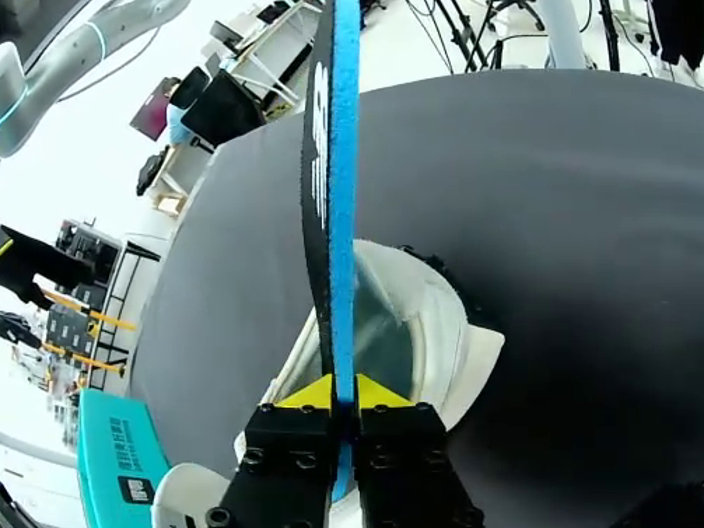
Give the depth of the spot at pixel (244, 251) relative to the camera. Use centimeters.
roughly 40.7 cm

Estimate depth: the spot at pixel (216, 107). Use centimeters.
roughly 155.5 cm

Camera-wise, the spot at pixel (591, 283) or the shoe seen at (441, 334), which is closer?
the shoe seen at (441, 334)

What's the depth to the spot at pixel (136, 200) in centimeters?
roughly 224.3 cm

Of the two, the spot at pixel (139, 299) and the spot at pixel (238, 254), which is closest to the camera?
the spot at pixel (238, 254)

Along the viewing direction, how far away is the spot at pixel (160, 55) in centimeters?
roughly 196.8 cm

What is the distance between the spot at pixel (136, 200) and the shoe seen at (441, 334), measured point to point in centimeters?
roughly 306.1 cm

